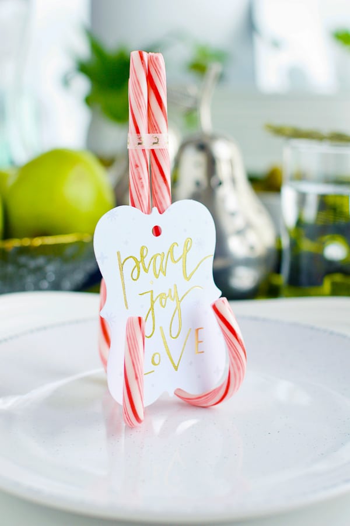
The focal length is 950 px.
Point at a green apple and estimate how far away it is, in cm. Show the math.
Location: (58, 195)
Edges: (6, 214), (107, 177)
Span in pixels = sqrt((107 - 6)^2 + (214 - 177)^2) = 108 px
Real span ≈ 6.4 cm
Depth = focal length * real span / span in pixels = 950 * 6.4 / 108 = 56.3 cm
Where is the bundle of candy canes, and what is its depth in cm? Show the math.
Location: (139, 196)
Edges: (139, 51), (180, 397)
Span in pixels = sqrt((180 - 139)^2 + (397 - 51)^2) = 348 px
Real span ≈ 14.7 cm
Depth = focal length * real span / span in pixels = 950 * 14.7 / 348 = 40.1 cm
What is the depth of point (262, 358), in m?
0.446
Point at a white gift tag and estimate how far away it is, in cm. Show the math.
Location: (162, 296)
Edges: (153, 209), (172, 392)
Span in pixels = sqrt((172 - 153)^2 + (392 - 209)^2) = 184 px
Real span ≈ 7.8 cm
Depth = focal length * real span / span in pixels = 950 * 7.8 / 184 = 40.3 cm
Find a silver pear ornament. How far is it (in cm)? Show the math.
Location: (225, 203)
Edges: (209, 69), (253, 294)
Span in pixels = sqrt((253 - 209)^2 + (294 - 69)^2) = 229 px
Real span ≈ 13.4 cm
Depth = focal length * real span / span in pixels = 950 * 13.4 / 229 = 55.6 cm
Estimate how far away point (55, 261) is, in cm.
53.2
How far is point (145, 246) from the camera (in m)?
0.399
